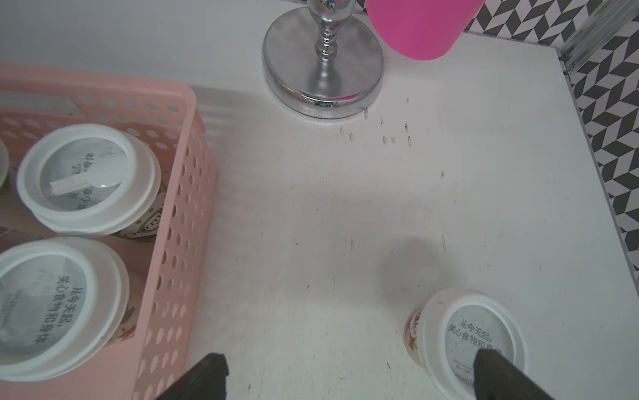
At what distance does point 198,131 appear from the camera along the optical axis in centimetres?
20.4

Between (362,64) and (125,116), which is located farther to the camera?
(362,64)

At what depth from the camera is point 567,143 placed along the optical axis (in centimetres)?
34.0

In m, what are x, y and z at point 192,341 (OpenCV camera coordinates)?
(-0.103, 0.108, 0.206)

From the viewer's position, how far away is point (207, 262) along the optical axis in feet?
0.761

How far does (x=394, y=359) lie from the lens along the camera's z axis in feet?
0.719

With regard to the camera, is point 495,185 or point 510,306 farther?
point 495,185

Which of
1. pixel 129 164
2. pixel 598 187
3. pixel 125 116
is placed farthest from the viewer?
pixel 598 187

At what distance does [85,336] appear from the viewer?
140 millimetres

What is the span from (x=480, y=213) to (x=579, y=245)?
0.126m

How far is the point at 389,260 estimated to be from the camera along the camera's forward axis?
252 mm

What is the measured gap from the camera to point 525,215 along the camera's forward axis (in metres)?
0.291

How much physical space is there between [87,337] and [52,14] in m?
0.370

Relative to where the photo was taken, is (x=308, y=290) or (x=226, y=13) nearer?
(x=308, y=290)

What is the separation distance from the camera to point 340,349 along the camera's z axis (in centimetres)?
21.8

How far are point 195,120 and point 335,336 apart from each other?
0.200 metres

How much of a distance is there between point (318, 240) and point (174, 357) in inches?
5.55

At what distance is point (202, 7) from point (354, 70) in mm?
219

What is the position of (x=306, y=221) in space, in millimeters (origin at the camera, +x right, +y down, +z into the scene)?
(-12, 21, 258)

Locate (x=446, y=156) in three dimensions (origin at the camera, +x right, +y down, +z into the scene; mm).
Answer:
(156, -49, 308)

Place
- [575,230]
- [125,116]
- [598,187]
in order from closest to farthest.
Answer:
[125,116] < [575,230] < [598,187]

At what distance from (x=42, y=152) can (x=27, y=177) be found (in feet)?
0.054

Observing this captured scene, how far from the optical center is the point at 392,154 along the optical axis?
30.0cm
